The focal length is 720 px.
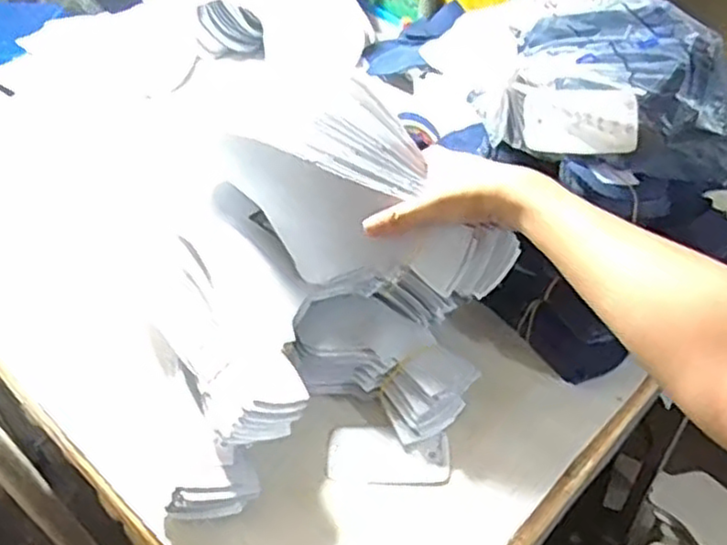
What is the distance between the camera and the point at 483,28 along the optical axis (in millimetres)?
692

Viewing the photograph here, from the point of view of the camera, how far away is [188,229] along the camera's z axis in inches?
28.21

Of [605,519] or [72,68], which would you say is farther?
[605,519]

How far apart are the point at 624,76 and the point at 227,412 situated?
0.425 m

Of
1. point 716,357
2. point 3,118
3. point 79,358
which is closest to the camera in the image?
point 716,357

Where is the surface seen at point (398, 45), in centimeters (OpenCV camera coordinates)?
(5.0, -32.2, 101.9)

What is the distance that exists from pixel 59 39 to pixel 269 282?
730 millimetres

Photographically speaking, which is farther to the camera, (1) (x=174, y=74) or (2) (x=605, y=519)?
(2) (x=605, y=519)

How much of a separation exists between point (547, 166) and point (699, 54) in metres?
0.153

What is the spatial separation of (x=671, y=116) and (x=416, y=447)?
0.346 m

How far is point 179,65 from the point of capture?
1.071 metres

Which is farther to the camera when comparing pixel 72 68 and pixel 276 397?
pixel 72 68

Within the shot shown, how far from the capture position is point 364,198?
611 millimetres

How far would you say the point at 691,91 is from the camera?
1.885ft

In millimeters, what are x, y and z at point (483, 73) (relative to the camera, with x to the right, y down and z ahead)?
(115, -191, 689)

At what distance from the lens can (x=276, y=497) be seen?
59.6 centimetres

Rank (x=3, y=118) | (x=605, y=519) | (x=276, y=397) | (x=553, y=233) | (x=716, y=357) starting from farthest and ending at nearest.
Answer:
(x=605, y=519) > (x=3, y=118) > (x=276, y=397) > (x=553, y=233) > (x=716, y=357)

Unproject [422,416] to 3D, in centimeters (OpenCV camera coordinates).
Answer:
(5.0, 12.3, 61.5)

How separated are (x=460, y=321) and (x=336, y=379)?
14.8 centimetres

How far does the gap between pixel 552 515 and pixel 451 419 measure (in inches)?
4.53

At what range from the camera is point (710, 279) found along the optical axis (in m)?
0.414

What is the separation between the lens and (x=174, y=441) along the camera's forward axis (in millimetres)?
598

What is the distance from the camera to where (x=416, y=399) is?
61.8cm
